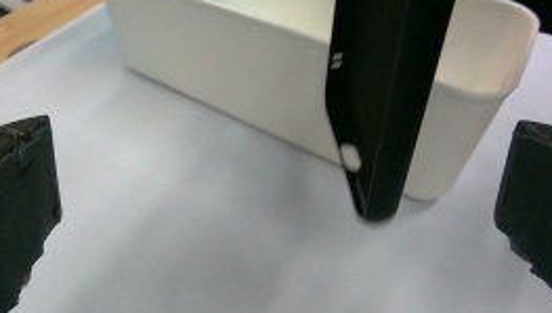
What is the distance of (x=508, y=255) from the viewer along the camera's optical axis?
0.895ft

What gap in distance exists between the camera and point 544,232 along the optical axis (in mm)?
87

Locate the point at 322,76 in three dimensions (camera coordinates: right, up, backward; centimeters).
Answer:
(2.5, 4.5, -25.5)

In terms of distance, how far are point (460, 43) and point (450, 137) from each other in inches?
3.51

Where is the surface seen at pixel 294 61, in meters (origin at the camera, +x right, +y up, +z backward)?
(0.010, 0.054, -0.258)

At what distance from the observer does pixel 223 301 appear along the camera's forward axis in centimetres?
24.3

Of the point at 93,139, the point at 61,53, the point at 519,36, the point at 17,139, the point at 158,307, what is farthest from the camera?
the point at 61,53

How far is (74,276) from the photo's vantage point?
0.246 m

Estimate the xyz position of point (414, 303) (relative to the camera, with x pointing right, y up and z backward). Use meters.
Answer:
(0.071, -0.076, -0.250)

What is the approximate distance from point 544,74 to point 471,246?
0.638ft

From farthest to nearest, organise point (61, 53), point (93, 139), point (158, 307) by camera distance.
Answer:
point (61, 53) → point (93, 139) → point (158, 307)

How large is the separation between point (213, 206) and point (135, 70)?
0.144 metres

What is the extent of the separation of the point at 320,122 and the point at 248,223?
75 millimetres

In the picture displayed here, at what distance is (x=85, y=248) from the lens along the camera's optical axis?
25.7 cm

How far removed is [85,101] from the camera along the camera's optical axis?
0.336 m

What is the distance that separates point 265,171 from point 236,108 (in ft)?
0.167

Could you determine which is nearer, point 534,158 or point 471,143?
point 534,158

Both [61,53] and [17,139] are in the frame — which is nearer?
[17,139]

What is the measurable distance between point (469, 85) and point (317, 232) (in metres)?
0.139

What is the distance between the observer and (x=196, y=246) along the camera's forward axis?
263mm

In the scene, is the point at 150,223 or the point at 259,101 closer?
the point at 150,223

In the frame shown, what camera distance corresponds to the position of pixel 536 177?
87 millimetres

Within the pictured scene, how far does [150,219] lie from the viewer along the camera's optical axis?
0.273 meters
